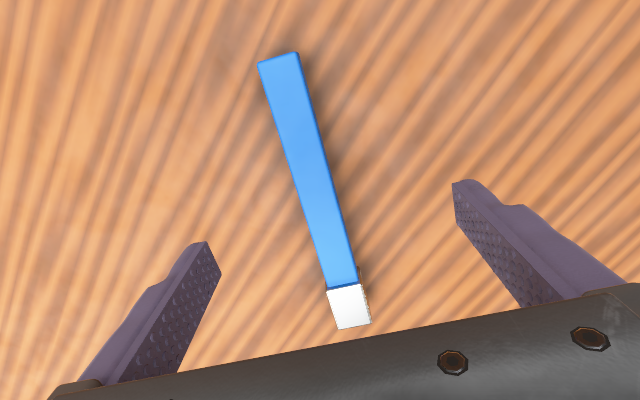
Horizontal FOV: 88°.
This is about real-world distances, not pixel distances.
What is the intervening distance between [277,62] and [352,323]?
192 mm

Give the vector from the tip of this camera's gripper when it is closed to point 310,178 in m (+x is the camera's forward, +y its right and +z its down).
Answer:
(0.062, -0.010, -0.028)

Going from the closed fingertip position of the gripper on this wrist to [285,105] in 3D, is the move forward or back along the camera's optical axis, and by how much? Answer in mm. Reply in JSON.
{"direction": "forward", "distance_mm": 44}

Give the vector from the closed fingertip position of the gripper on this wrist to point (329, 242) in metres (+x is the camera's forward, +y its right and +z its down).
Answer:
(0.081, 0.003, 0.015)

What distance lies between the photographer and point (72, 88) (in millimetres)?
213

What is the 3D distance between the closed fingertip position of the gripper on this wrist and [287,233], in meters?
0.106

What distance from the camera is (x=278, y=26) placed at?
0.648 feet

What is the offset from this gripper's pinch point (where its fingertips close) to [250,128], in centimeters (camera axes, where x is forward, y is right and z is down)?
(7.0, -5.0, -6.2)

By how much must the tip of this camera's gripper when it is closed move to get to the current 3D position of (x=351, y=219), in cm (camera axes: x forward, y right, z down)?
(9.6, 1.9, 0.0)

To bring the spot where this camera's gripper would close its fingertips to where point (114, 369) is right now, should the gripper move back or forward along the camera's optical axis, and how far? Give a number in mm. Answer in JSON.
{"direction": "back", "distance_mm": 60}

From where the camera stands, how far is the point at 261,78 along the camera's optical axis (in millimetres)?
191

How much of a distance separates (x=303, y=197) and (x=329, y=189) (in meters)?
0.018

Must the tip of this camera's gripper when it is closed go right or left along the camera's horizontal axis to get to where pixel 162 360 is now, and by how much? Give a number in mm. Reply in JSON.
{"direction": "left", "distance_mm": 54}

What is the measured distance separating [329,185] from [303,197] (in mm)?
19

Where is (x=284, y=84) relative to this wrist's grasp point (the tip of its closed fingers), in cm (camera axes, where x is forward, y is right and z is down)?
(4.0, -2.4, -8.0)

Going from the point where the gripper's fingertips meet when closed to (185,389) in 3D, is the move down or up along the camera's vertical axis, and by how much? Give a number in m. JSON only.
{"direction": "down", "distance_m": 0.021}

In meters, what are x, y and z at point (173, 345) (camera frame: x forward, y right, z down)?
(0.114, -0.050, 0.049)

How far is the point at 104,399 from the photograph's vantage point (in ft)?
0.216

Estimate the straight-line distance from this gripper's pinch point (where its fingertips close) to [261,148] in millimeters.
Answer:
100

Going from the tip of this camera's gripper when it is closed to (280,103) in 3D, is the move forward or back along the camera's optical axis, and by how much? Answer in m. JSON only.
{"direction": "forward", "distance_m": 0.044}
